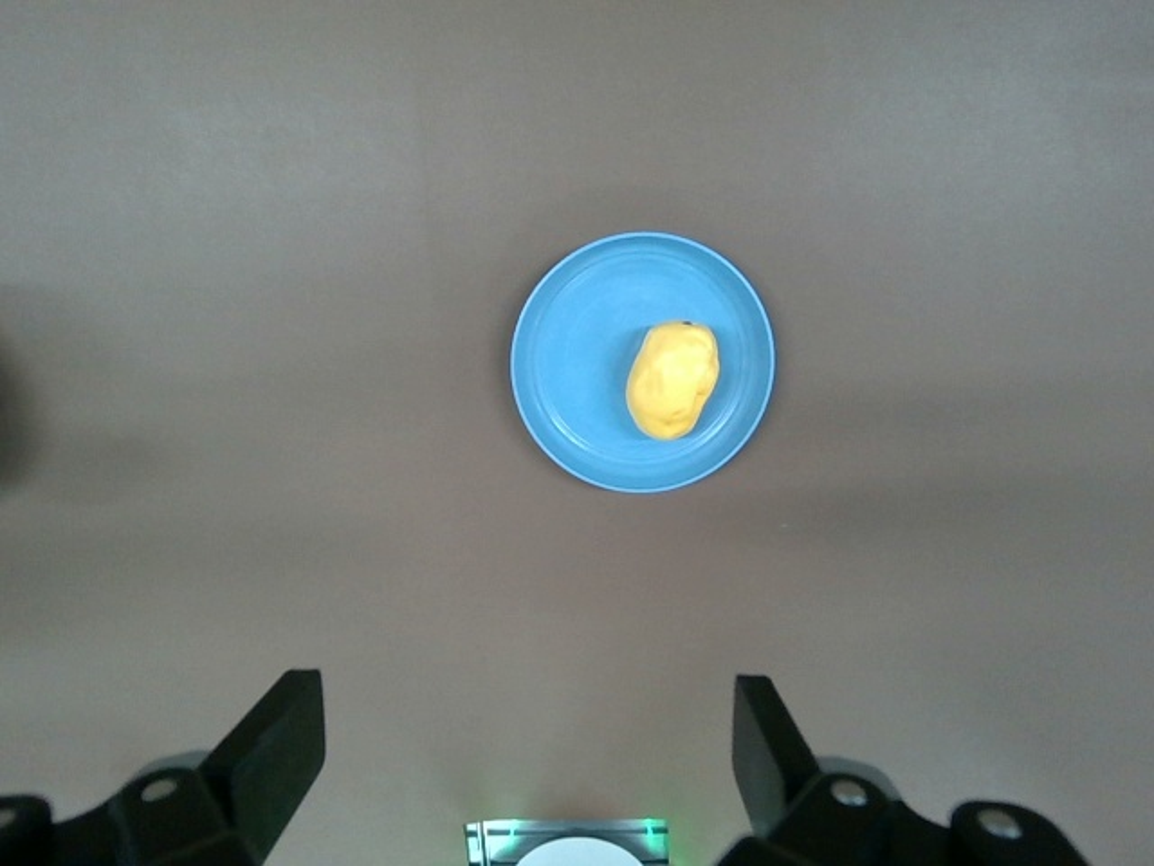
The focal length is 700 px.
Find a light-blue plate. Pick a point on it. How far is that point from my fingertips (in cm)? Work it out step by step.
Where the fingertips would meet: at (535, 690), depth ~ 16.4 cm
Light-blue plate: at (586, 320), depth ~ 53.3 cm
Ahead = object depth - fingertip depth = 53.3 - 16.4 = 36.9 cm
Right of the fingertips ~ 1.5 cm
Down from the fingertips ~ -14.8 cm
Distance = sqrt(ahead**2 + right**2 + down**2) = sqrt(36.9**2 + 1.5**2 + (-14.8)**2) = 39.8 cm
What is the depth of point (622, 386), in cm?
54.5
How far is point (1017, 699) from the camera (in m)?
0.615
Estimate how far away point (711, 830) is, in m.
0.663
